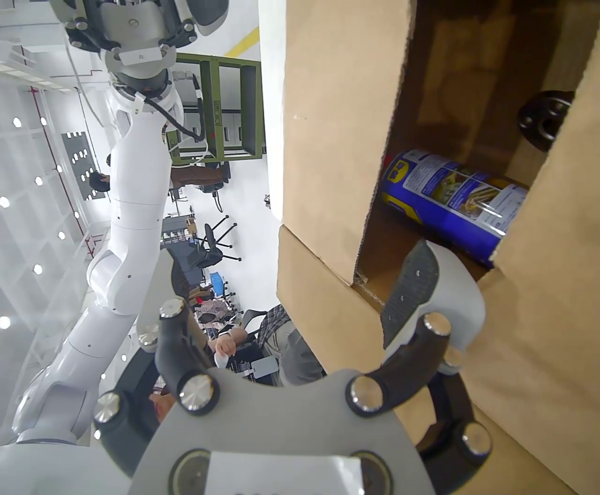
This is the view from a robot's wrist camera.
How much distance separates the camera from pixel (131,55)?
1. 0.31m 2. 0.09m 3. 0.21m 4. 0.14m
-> 3.
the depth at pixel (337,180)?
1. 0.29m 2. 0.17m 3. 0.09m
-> 2.
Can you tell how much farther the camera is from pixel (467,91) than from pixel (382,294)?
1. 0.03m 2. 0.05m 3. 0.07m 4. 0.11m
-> 1.
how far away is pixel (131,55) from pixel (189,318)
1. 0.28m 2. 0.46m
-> 1.
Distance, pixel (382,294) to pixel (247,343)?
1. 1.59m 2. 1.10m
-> 2.
